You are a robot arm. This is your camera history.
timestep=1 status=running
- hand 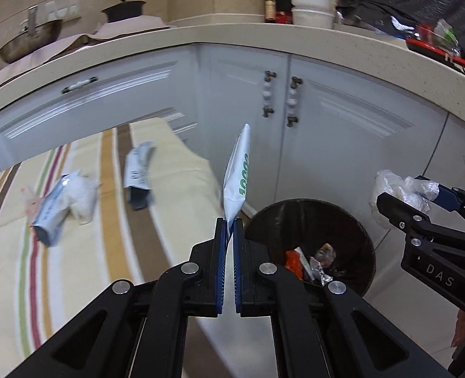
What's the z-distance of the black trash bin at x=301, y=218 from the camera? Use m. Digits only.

0.485

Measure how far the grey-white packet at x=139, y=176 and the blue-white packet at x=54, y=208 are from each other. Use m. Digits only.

0.116

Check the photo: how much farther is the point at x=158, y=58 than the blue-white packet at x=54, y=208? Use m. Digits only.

0.391

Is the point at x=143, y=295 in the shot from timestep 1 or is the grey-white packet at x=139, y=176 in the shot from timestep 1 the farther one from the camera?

grey-white packet at x=139, y=176 in the shot from timestep 1

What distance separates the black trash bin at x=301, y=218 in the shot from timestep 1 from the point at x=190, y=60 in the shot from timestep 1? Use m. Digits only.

0.615

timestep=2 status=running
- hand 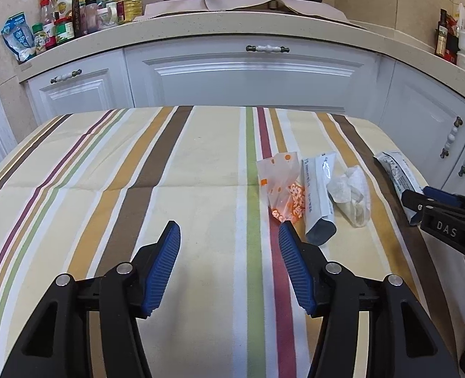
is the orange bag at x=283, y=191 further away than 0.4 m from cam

No

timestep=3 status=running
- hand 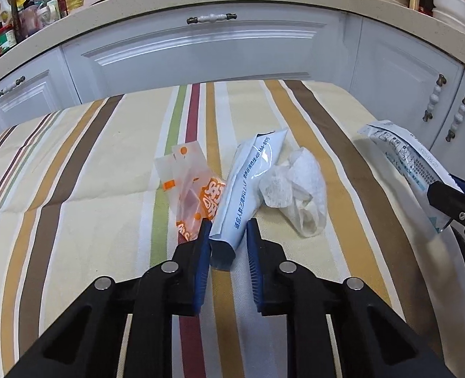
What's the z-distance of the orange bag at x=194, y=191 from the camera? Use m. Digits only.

0.139

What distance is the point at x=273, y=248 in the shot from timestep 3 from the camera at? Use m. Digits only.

0.096

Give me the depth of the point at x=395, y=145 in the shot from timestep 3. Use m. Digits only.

0.142

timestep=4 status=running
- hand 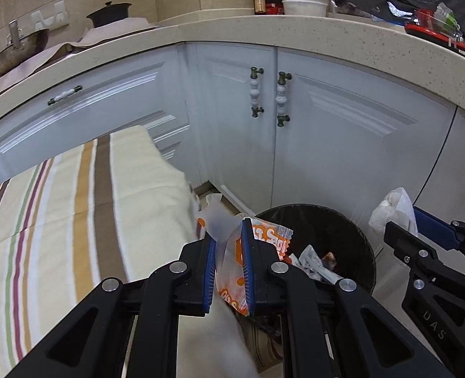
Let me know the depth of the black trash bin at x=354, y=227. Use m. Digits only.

0.380

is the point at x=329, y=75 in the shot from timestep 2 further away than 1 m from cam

No

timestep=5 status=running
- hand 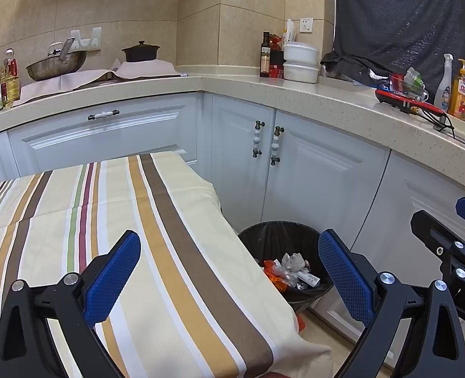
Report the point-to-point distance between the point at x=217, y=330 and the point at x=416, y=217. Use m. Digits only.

0.202

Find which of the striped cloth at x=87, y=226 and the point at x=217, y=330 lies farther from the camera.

striped cloth at x=87, y=226

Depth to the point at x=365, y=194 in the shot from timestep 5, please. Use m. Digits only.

0.448

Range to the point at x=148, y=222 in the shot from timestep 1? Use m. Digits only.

0.217

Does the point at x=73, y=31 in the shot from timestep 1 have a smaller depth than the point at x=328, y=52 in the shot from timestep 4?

No

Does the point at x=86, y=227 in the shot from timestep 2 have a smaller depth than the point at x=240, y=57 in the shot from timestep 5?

Yes

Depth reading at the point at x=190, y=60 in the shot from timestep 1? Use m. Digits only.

0.658

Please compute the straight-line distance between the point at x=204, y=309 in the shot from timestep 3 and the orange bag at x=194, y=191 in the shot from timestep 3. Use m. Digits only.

0.074

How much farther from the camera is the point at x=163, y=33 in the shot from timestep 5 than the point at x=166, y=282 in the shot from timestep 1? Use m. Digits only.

0.990

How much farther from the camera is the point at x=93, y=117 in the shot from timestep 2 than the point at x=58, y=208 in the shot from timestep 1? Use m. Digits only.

0.176

